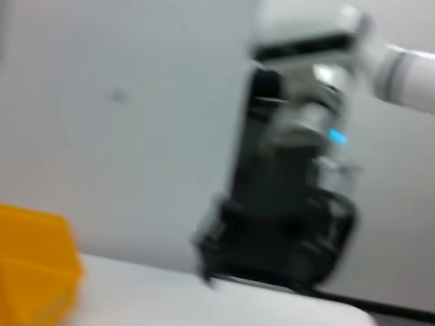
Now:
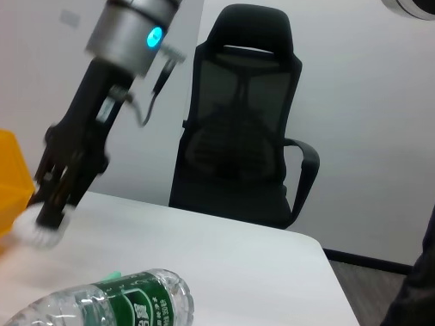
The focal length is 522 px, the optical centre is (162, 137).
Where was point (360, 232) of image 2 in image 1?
[397, 281]
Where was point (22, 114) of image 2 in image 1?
[64, 186]
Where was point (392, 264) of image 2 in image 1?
[432, 314]
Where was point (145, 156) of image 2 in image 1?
[185, 226]
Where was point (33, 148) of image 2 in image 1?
[75, 219]
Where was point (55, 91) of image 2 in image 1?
[96, 163]
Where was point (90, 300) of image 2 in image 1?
out of view
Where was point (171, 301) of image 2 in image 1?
out of view
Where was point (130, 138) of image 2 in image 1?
[170, 207]
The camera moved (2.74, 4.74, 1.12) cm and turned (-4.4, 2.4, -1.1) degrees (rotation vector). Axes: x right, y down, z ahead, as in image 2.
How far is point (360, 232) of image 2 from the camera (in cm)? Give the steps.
Match in image 1: (397, 281)
Lens distortion: small
Without the rotation = (397, 281) rotated by (4.4, -2.4, 1.1) degrees = (365, 241)
Shift in y = 241 - 232 = 9 px, too small to triangulate
Depth by eye ≈ 276.6 cm
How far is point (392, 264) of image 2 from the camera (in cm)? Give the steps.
Match in image 1: (432, 314)
Lens distortion: small
Without the rotation = (432, 314) rotated by (4.4, -2.4, 1.1) degrees = (396, 272)
Shift in y = 272 - 264 = 8 px, too small to triangulate
Depth by eye ≈ 279.0 cm
